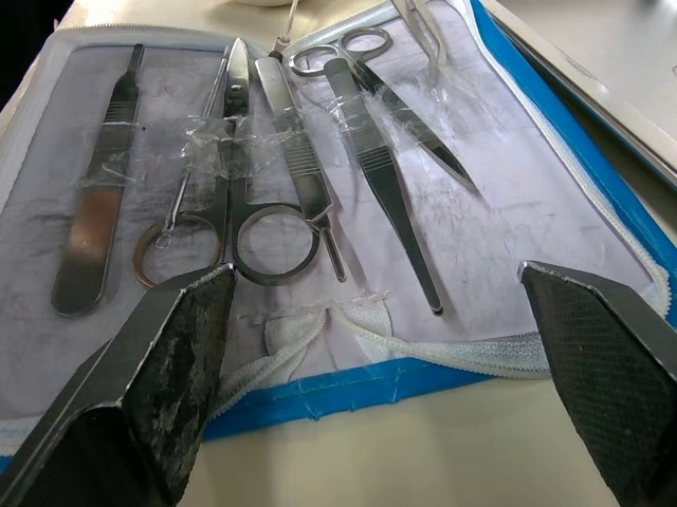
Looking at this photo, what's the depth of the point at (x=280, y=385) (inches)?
Around 3.6in

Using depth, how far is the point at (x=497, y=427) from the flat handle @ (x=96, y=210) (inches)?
Around 4.7in

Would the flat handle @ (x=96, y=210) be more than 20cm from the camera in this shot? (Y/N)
N

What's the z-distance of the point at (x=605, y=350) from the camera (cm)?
Around 6.8cm

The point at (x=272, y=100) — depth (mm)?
Around 157mm

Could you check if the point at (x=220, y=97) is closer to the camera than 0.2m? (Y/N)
Y

